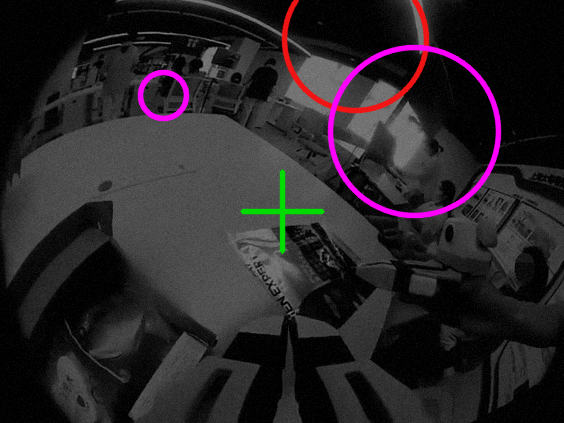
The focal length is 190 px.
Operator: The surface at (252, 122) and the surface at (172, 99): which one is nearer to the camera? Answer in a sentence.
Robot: From the camera's viewpoint, the closer of the surface at (252, 122) and the surface at (172, 99) is the surface at (172, 99).
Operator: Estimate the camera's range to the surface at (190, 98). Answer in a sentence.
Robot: Seen from the camera, the surface at (190, 98) lies at a depth of 1.74 metres.
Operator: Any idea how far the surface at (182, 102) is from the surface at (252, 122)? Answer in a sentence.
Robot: The 3D distance between the surface at (182, 102) and the surface at (252, 122) comes to 1.52 metres.
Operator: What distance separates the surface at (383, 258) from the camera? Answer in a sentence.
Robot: The camera is separated from the surface at (383, 258) by 0.51 metres.
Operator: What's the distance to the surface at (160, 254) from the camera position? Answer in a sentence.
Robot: Looking through the camera, the surface at (160, 254) is about 0.23 metres away.
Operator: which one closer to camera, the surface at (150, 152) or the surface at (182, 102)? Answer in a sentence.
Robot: Weighing the surface at (150, 152) against the surface at (182, 102) for camera distance, the nearer is the surface at (150, 152).
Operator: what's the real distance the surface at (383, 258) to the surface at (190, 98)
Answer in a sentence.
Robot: Going straight from the surface at (383, 258) to the surface at (190, 98) covers 2.72 metres.
